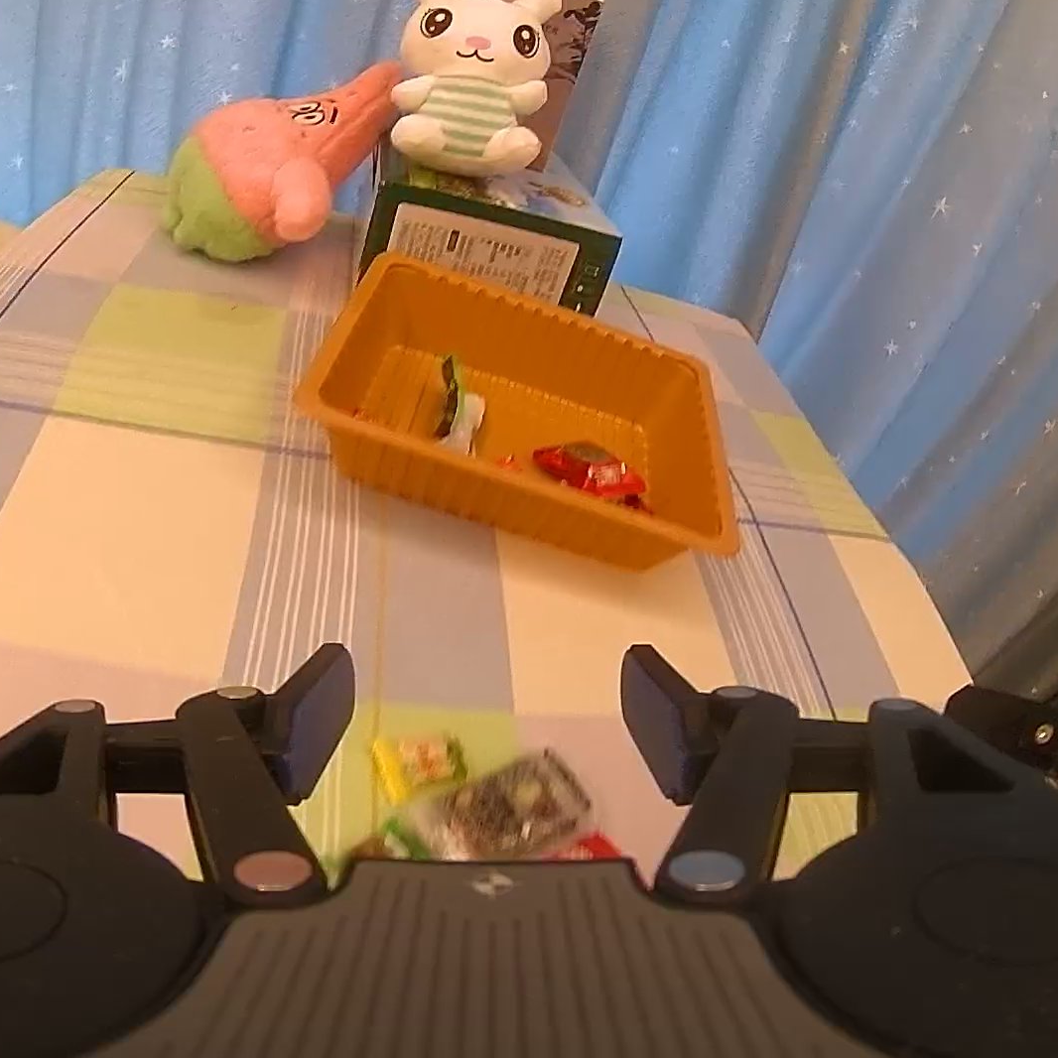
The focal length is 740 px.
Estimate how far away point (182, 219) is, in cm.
60.8
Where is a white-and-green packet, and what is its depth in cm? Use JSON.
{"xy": [459, 414], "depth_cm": 49.1}
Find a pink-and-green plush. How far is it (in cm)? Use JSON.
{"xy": [262, 169], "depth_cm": 56.3}
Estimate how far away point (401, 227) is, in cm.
55.2
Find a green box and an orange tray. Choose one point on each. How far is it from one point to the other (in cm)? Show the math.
Green box: pixel (496, 247), depth ≈ 57.5 cm
Orange tray: pixel (402, 486), depth ≈ 44.8 cm
Offset in the image plane ≈ 19.9 cm
Depth offset = 57.5 - 44.8 = 12.7 cm
Total distance = √(offset in the image plane² + depth offset²) = √(19.9² + 12.7²) = 23.6 cm
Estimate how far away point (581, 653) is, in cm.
41.1
